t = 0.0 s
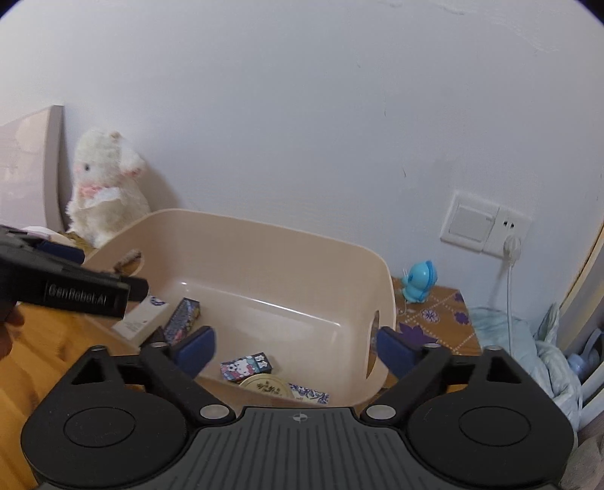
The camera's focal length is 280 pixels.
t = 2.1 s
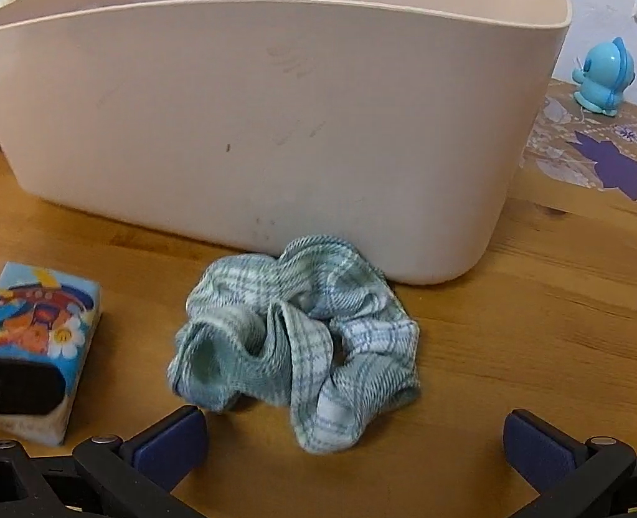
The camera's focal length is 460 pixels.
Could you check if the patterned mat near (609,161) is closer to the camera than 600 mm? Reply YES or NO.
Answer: YES.
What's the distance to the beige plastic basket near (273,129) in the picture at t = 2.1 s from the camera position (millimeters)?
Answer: Roughly 146 mm.
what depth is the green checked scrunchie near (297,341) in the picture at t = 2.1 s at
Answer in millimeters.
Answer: Roughly 136 mm.
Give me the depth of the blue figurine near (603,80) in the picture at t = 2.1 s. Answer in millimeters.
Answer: Roughly 319 mm.
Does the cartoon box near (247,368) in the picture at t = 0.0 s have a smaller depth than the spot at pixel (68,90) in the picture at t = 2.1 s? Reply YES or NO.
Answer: NO.
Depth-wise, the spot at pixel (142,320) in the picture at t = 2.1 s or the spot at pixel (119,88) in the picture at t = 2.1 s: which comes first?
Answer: The spot at pixel (119,88) in the picture at t = 2.1 s.
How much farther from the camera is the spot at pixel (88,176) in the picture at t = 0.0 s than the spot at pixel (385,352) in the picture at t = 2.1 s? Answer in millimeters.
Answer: 187 mm.
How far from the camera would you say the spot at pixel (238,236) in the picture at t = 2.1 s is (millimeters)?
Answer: Roughly 196 mm.
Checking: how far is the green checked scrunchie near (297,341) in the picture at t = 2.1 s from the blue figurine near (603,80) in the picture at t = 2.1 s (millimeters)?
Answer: Roughly 352 mm.
